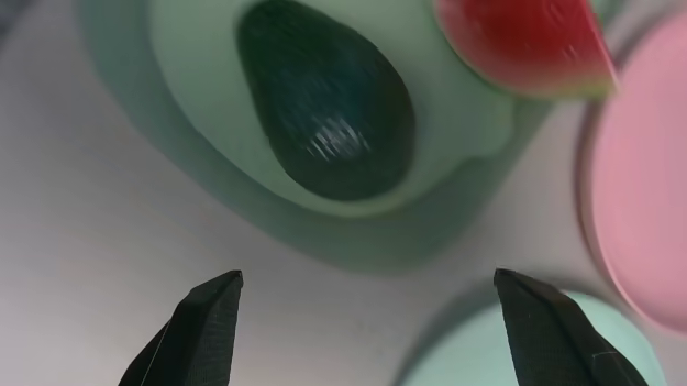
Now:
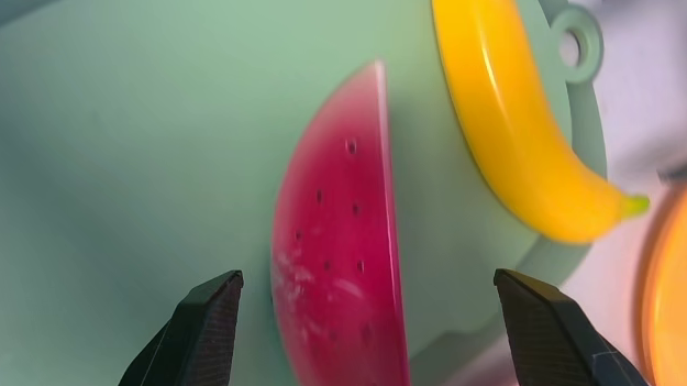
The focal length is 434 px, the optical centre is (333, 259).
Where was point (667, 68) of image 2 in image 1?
out of view
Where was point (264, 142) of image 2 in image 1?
out of view
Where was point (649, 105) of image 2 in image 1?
out of view
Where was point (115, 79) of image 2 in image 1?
out of view
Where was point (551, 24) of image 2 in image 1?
out of view
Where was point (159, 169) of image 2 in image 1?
out of view
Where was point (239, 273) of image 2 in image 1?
on the gripper
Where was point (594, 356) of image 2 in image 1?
on the gripper
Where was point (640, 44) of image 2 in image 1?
out of view
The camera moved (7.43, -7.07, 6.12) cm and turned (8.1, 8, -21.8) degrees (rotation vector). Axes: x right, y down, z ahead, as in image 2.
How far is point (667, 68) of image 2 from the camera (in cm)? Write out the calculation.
In image 1: out of view, so can't triangulate
Estimated depth ~ 23.3 cm
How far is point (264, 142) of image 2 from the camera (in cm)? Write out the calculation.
In image 1: out of view, so can't triangulate
Estimated depth ~ 16.9 cm
